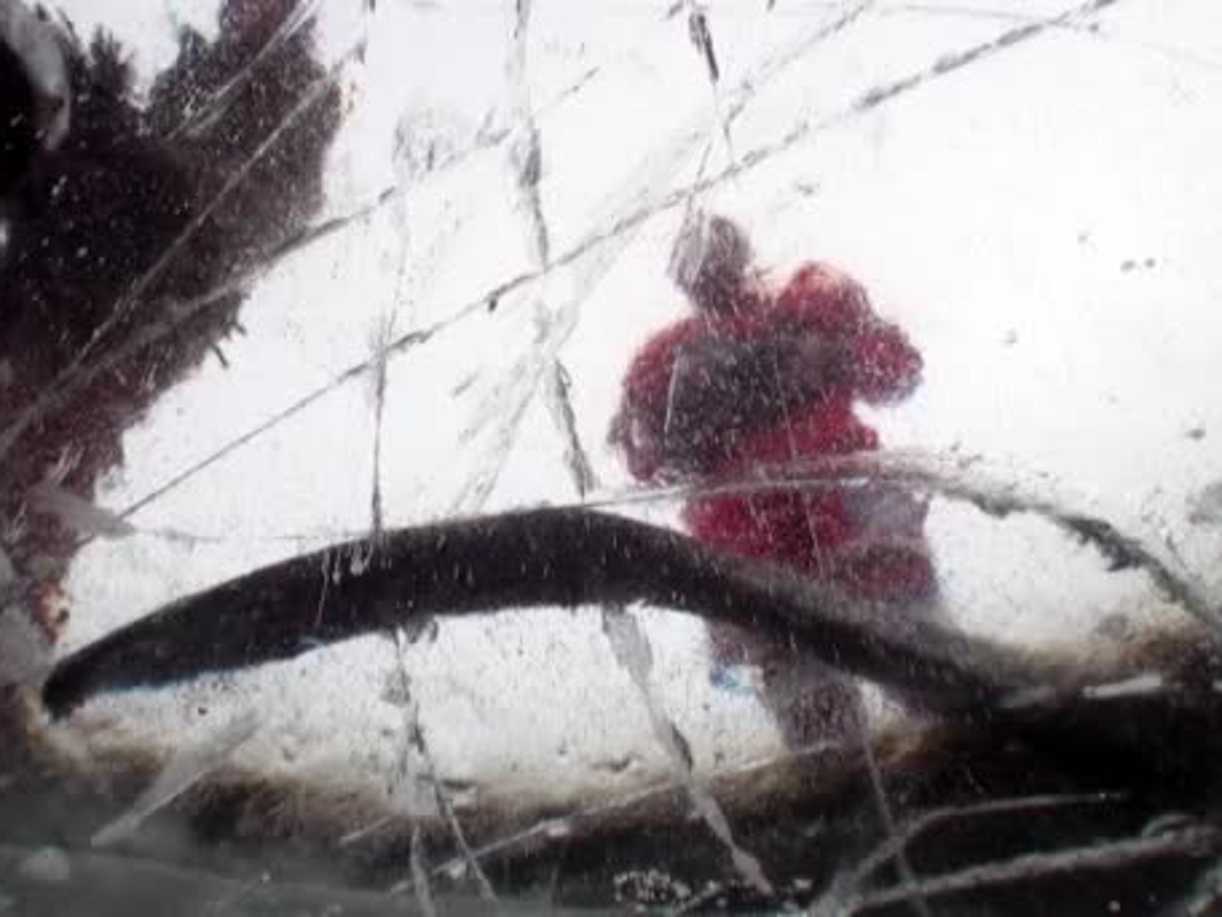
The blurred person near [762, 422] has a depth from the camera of 3.29 meters.
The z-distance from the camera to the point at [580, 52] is 3.23 meters.
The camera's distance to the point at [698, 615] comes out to 3.39 meters.
